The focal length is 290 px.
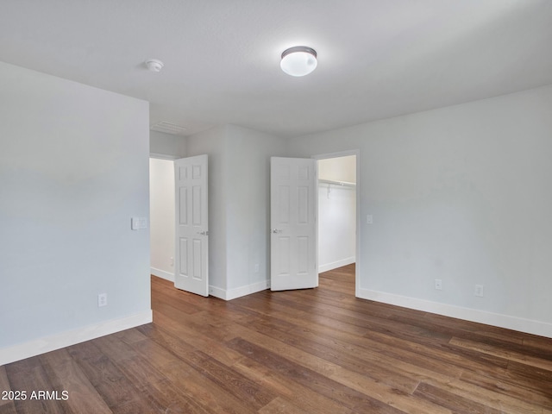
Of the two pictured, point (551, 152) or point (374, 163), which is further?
point (374, 163)

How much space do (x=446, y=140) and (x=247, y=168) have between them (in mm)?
2635

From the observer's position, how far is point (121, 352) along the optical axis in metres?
2.59

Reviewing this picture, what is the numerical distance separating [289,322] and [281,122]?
2613 millimetres

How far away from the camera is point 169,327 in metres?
3.15

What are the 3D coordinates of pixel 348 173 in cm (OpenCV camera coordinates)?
(165, -75, 661)

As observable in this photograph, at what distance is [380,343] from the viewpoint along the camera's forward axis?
2.76 meters

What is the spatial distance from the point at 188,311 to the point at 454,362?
9.31ft

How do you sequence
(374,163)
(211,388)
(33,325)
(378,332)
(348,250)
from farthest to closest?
(348,250) → (374,163) → (378,332) → (33,325) → (211,388)

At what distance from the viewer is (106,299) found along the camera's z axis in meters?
2.94

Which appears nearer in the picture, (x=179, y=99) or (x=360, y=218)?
(x=179, y=99)

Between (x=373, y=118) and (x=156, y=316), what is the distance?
371 centimetres

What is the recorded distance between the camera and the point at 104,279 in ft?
9.60

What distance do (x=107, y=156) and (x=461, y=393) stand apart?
3.63m

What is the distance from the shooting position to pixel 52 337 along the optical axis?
260cm

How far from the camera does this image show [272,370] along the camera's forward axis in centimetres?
231

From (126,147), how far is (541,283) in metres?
4.47

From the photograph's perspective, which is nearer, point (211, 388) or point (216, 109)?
point (211, 388)

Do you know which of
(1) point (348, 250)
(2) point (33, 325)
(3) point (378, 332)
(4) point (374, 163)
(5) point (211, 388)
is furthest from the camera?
(1) point (348, 250)

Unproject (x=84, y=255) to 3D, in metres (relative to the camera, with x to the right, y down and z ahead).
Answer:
(-1.84, 0.47, 2.80)

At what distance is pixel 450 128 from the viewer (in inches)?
136

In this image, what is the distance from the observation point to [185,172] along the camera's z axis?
447cm

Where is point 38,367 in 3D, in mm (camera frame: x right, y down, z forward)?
(-1908, 1292, 2342)
